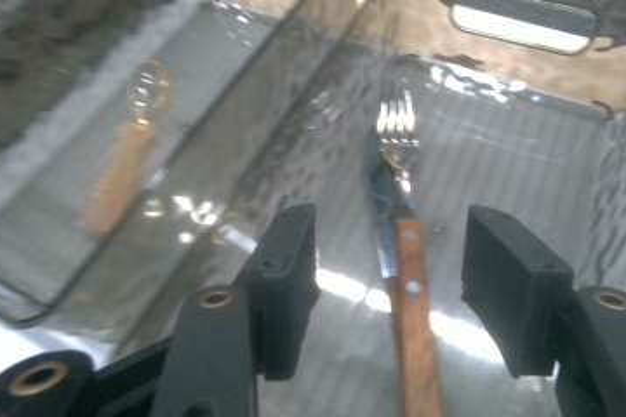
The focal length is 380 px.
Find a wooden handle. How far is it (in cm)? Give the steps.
Location: (416, 291)
Endpoints: (398, 320), (429, 317)
Apparent size = sqrt((429 - 398)^2 + (320 - 317)^2) = 31 px
True size: about 1.4 cm
Depth = focal length * true size / apparent size = 380 * 1.4 / 31 = 17.2 cm
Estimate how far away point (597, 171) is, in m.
0.226
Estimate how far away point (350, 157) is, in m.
0.240
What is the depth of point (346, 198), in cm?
22.8
